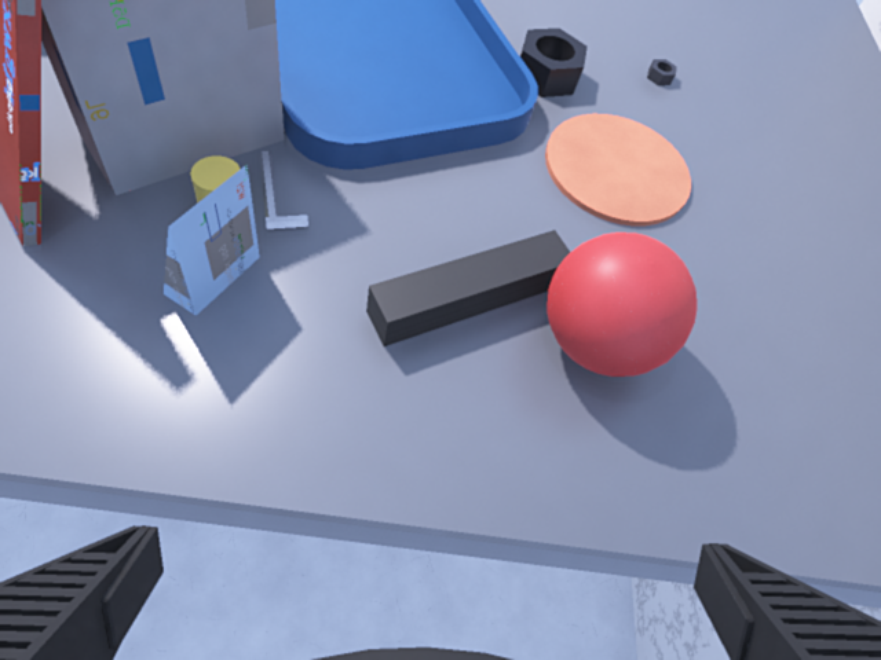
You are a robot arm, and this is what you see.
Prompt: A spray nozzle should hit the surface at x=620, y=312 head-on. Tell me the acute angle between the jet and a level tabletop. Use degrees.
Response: 42 degrees

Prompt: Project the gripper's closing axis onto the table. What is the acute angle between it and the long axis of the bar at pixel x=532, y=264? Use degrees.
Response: 28 degrees

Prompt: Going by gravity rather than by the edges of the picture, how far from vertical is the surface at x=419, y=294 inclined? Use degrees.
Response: 90 degrees

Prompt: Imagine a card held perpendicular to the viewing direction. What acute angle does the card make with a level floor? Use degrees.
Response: 33 degrees

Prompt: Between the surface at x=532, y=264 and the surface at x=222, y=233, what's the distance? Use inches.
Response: 5.4 inches

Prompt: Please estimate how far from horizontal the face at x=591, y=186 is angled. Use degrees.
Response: 0 degrees

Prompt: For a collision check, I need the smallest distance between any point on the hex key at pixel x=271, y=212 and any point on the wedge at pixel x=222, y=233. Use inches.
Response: 0.5 inches

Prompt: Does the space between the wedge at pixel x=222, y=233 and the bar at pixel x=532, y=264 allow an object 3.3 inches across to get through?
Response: no

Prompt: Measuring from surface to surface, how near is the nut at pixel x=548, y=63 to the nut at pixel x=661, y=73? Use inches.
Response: 2.0 inches

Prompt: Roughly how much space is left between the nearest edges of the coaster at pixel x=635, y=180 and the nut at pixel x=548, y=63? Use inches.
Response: 0.9 inches

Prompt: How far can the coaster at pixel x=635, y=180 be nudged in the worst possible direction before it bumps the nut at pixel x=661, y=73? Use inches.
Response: 2.0 inches

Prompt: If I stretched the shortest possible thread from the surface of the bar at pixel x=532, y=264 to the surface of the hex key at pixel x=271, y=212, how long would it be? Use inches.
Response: 2.1 inches

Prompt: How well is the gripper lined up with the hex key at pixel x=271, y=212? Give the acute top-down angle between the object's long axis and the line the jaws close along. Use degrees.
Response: 76 degrees

